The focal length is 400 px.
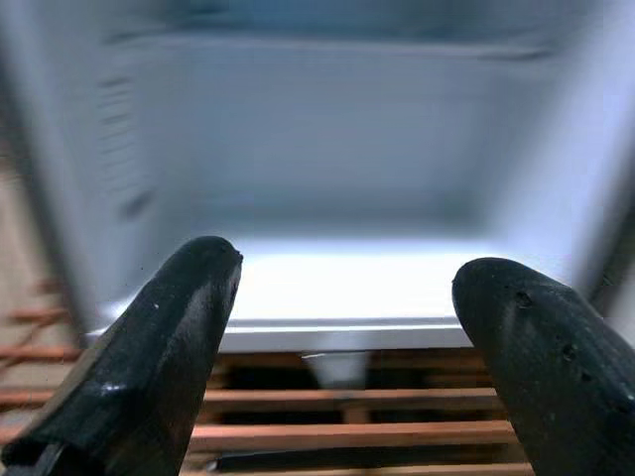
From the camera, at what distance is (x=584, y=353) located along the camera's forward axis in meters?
0.06

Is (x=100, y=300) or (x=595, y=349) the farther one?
(x=100, y=300)

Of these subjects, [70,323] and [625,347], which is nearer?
[625,347]

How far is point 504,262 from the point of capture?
8.7 centimetres

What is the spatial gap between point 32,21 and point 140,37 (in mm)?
110

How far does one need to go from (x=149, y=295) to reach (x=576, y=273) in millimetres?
310

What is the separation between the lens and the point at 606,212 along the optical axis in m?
0.26

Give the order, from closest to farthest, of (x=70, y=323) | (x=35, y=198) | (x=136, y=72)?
1. (x=35, y=198)
2. (x=70, y=323)
3. (x=136, y=72)

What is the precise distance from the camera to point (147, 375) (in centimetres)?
5.8

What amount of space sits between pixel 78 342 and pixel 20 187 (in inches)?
4.65

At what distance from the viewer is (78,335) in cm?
29.1

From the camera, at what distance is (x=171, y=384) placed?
0.06 m

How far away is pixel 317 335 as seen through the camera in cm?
30.4

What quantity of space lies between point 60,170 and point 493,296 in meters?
0.27

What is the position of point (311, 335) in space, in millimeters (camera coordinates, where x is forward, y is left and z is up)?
(303, 3, -77)

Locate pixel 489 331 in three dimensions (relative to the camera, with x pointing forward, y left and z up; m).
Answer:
(0.085, -0.037, -0.021)

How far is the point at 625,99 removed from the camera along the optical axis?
0.25m

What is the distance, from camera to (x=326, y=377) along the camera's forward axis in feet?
1.09

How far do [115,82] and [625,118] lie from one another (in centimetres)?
35.8

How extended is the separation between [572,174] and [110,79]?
1.163 ft

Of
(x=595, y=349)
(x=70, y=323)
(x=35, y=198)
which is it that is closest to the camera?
(x=595, y=349)

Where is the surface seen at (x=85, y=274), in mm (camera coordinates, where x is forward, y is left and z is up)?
(287, 165, -29)
